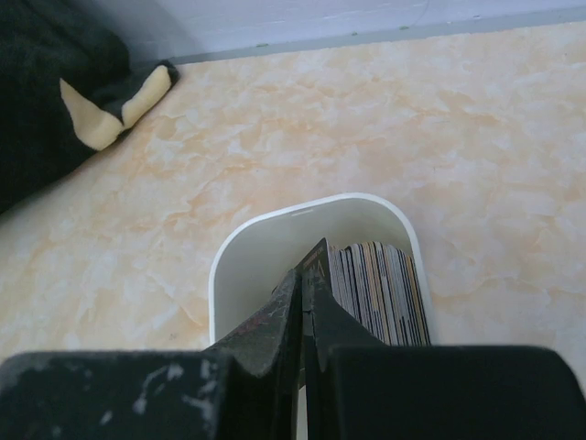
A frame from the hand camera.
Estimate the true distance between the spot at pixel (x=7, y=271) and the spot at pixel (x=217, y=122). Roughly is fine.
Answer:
248 millimeters
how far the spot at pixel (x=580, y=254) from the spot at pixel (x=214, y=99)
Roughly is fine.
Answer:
317 millimeters
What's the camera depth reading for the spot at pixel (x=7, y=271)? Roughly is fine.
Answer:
390 millimeters
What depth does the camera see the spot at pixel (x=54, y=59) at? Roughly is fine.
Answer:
350 millimeters
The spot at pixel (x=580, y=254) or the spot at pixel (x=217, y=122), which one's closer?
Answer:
the spot at pixel (x=580, y=254)
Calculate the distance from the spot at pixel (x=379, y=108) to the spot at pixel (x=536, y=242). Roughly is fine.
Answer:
149 millimeters
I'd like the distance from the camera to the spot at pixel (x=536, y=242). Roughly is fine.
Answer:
223 millimeters
